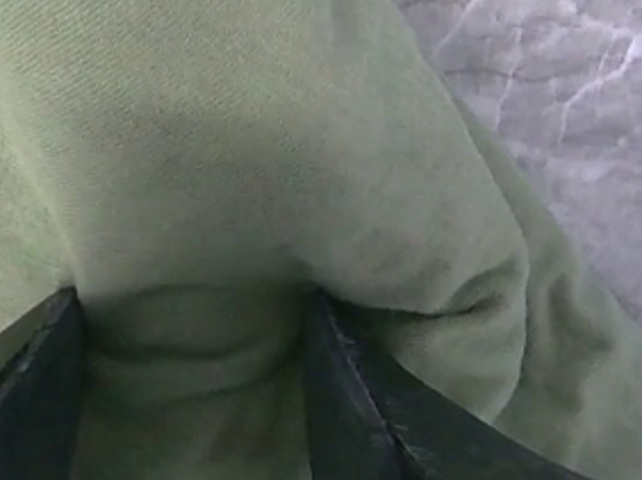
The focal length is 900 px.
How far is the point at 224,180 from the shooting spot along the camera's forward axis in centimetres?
12.6

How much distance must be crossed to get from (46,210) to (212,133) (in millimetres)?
38

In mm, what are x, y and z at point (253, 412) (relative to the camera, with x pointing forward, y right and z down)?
(154, -12, 29)

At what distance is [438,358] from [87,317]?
5.6cm

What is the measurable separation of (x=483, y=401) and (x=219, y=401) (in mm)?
43

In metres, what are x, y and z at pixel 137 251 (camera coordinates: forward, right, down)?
(0.132, -0.028, 0.002)

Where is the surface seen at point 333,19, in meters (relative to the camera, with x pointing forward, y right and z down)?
(0.122, 0.002, -0.030)

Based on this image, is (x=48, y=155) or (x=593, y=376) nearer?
(x=48, y=155)

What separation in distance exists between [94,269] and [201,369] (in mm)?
26

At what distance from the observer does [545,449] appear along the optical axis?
0.153 meters

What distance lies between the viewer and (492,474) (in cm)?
7.8

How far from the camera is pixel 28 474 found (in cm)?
10.6

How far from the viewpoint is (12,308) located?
0.498ft

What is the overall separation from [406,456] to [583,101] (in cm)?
8.1

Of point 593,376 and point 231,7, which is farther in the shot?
point 593,376

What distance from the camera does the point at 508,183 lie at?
144 mm

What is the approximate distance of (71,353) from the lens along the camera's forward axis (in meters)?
0.132

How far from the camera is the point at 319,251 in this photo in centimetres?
13.3

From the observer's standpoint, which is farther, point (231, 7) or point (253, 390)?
point (253, 390)

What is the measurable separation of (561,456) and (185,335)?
65 millimetres

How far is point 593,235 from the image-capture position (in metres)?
0.152
